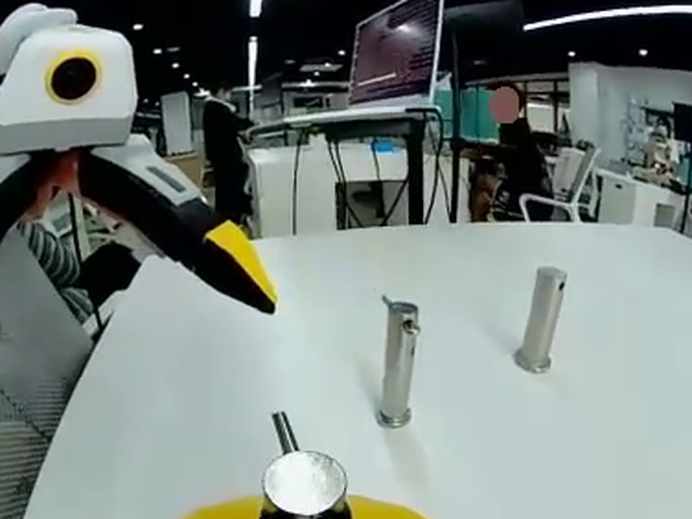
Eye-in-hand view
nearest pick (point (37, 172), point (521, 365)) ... point (37, 172)
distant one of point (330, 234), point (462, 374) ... point (330, 234)
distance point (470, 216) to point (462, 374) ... 2131 mm
